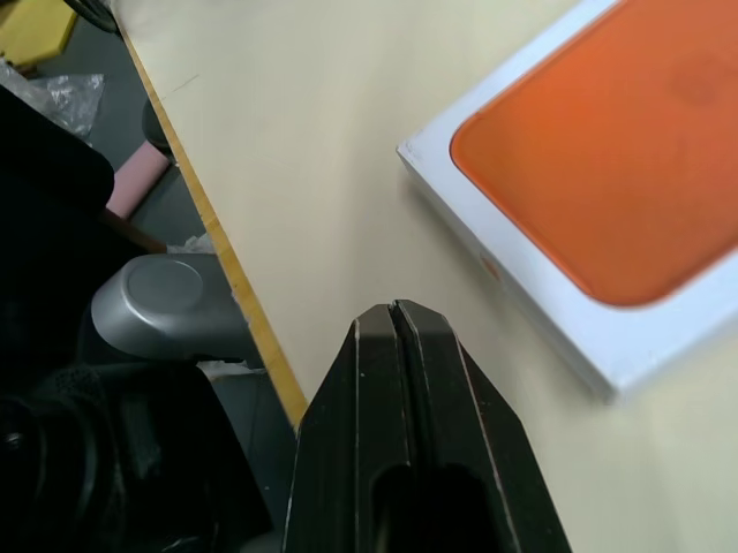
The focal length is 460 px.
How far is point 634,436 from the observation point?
97 mm

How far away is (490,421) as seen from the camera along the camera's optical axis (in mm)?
62

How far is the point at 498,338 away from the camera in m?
0.12

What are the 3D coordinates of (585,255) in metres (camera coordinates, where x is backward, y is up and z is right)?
(-0.101, 0.005, 0.049)

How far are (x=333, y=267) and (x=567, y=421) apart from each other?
0.08 metres

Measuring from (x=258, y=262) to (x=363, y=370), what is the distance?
0.355 feet

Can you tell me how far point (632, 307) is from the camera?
9.3 centimetres

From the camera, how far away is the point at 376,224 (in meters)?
0.15

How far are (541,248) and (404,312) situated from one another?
42mm

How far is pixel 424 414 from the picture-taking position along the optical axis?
62mm

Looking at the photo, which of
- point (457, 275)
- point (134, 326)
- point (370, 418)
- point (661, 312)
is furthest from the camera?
point (134, 326)

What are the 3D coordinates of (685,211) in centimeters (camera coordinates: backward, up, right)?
(-9.6, 1.4, 6.9)

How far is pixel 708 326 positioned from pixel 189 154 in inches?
8.40

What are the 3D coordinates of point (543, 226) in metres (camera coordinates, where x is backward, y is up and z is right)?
(-0.107, 0.012, 0.043)

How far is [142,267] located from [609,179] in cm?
34.9

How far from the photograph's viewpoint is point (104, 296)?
34.8 centimetres

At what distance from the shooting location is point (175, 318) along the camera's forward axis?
1.153ft

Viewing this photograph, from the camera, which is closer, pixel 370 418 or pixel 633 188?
pixel 370 418

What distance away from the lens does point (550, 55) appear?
12.6 cm

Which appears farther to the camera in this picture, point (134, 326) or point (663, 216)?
point (134, 326)

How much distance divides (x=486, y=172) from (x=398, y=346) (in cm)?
6.5

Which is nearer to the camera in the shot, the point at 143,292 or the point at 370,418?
the point at 370,418

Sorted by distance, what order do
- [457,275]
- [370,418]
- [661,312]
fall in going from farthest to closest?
[457,275] > [661,312] > [370,418]
